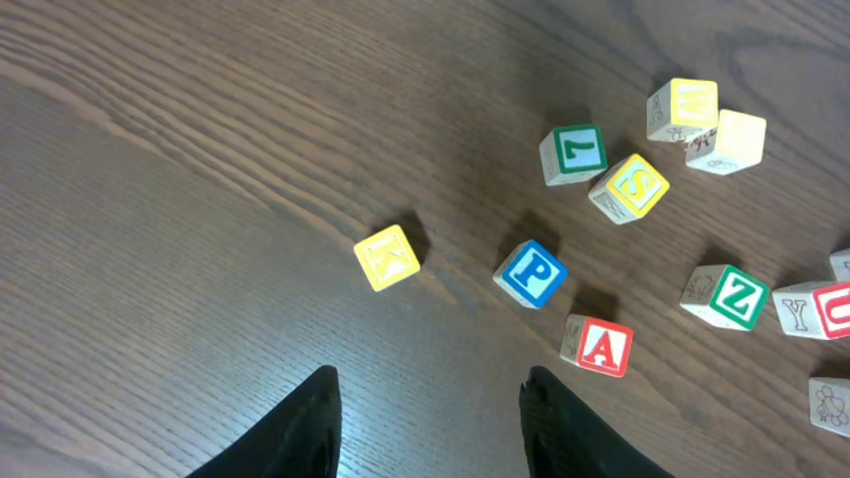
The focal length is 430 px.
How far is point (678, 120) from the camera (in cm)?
26.6
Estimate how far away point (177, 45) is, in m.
0.293
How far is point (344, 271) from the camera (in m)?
0.279
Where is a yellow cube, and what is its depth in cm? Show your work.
Position in the image: (385, 254)
Opposite edges: (375, 235), (398, 280)
Span in pixels = sqrt((398 - 375)^2 + (280 - 235)^2) = 51 px
Actual span ≈ 2.9 cm
Distance from the camera = focal length * actual span / span in pixels = 430 * 2.9 / 51 = 24.5 cm
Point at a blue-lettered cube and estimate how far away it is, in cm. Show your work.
Position in the image: (574, 158)
Opposite edges: (568, 127), (577, 181)
Span in pixels = sqrt((577 - 568)^2 + (181 - 127)^2) = 55 px
Actual span ≈ 3.3 cm
Distance from the camera = focal length * actual span / span in pixels = 430 * 3.3 / 55 = 25.8 cm
